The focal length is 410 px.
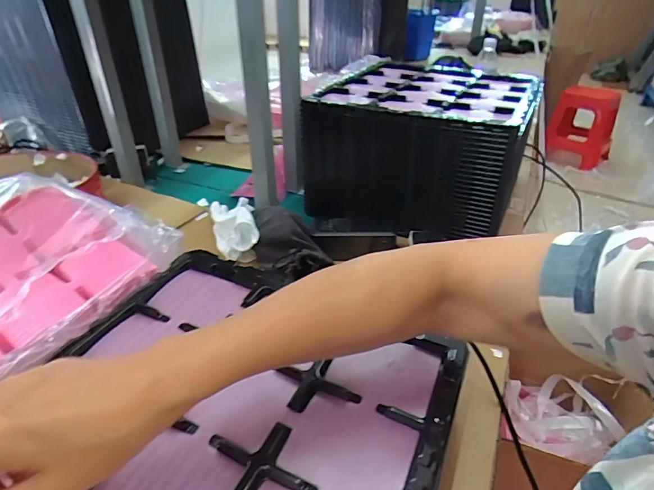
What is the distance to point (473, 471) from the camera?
361mm

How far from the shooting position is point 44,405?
0.215 metres

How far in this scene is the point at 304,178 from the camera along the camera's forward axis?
78.8 centimetres

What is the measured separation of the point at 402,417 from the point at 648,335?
180 mm

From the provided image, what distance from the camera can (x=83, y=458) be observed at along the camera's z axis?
214mm

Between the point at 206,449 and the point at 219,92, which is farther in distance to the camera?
the point at 219,92

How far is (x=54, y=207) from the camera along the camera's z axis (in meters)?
0.507

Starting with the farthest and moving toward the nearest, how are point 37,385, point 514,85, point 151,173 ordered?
1. point 151,173
2. point 514,85
3. point 37,385

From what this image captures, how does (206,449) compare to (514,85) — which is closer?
(206,449)

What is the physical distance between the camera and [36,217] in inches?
19.51

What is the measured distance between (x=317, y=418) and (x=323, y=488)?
0.173 ft

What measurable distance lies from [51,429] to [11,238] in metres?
0.367

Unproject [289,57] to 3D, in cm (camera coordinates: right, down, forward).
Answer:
(-6.5, -32.7, 71.1)

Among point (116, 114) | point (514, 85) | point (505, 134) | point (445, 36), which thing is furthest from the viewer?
point (445, 36)

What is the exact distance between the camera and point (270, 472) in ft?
0.956

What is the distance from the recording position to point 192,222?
2.387 feet

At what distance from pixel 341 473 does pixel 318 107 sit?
0.521 m

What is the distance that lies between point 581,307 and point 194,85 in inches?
42.94

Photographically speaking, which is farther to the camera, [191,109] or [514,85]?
[191,109]

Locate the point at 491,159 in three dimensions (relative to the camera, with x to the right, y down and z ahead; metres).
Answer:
(0.221, -0.114, 0.544)

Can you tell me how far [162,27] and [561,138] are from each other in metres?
2.391

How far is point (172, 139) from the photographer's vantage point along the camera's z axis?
95.7cm

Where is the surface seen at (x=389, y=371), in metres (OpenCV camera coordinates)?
(0.057, 0.117, 0.376)
